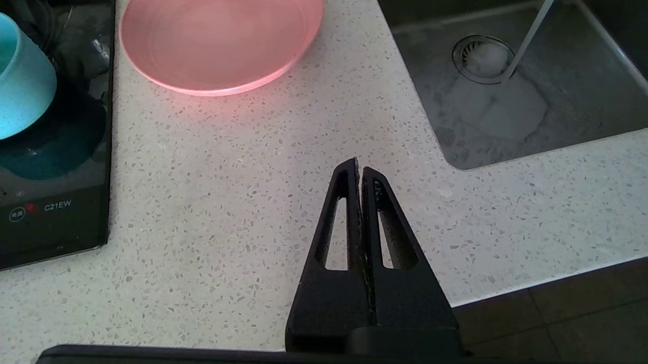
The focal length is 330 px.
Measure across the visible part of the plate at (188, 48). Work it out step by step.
Physical size ≈ 17.4 cm
Endpoints: (122, 48), (308, 48)
Apparent size = 308 - 122 = 186 px
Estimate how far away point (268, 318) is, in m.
0.239
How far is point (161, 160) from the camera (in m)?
0.289
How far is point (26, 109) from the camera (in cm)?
29.5
